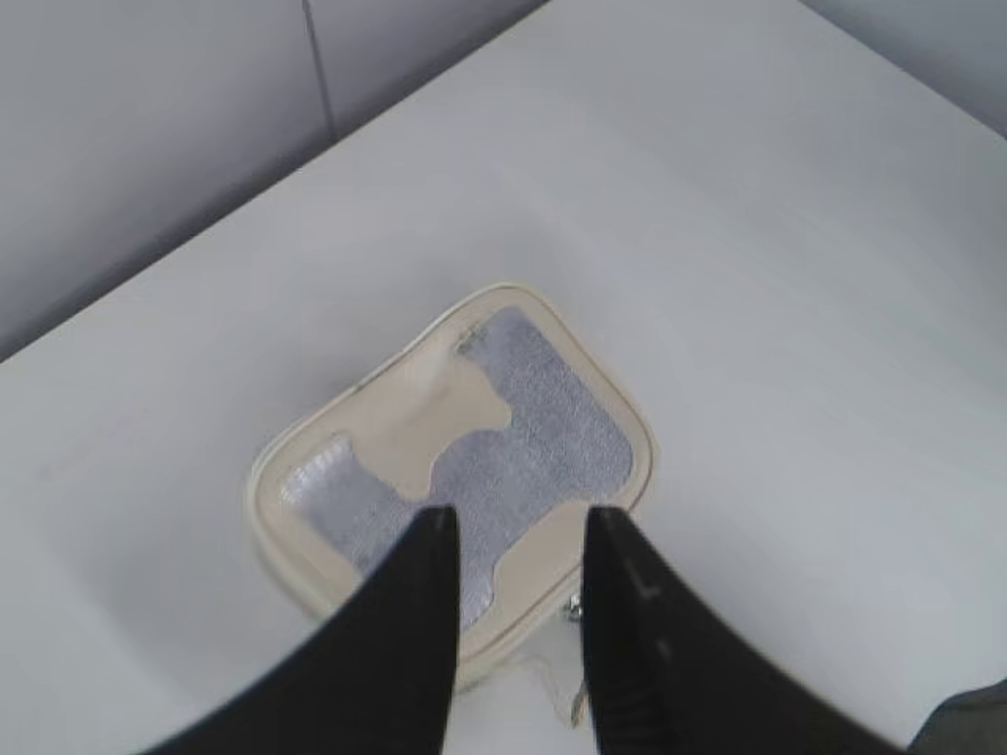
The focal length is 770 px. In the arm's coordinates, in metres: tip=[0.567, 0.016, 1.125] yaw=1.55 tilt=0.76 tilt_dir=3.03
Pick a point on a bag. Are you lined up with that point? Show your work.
Bag: at (457, 409)
Where the gripper would land if lowered straight down: (456, 636)
Gap right in the image ≈ -0.006 m
Gap up in the image ≈ 0.097 m
Image right, in the arm's axes = (cos(yaw), sin(yaw)) = (cos(1.55), sin(1.55)) = (0.021, 1.000)
Image up, in the arm's axes = (-sin(yaw), cos(yaw)) = (-1.000, 0.021)
Move = gap right × image right + gap up × image up = -0.006 × (0.021, 1.000) + 0.097 × (-1.000, 0.021) = (-0.097, -0.004) m
New position = tip + move = (0.567, 0.016) + (-0.097, -0.004) = (0.470, 0.012) m
Distance to move = √((-0.097)² + (-0.004)²) = 0.097 m
Lined up (within 0.02 m)? 0.097 ≥ 0.02, so no
